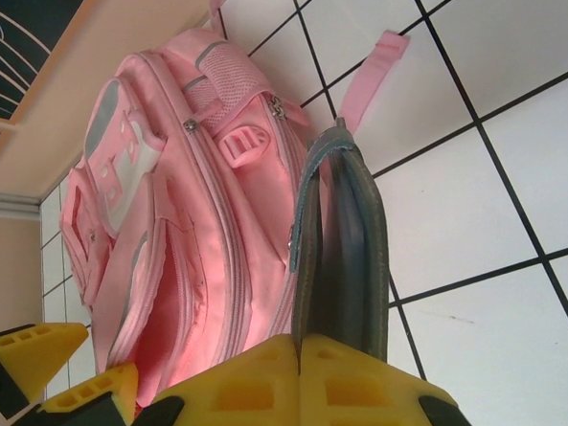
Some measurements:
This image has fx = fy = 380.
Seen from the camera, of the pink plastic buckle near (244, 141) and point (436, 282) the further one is the pink plastic buckle near (244, 141).
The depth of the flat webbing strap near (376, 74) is 32 cm.
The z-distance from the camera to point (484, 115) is 26 cm.
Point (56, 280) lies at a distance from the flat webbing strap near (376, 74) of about 69 cm.
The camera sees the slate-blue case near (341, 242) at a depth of 11 cm.
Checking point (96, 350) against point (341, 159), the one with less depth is point (341, 159).
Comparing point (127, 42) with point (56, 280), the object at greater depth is point (56, 280).
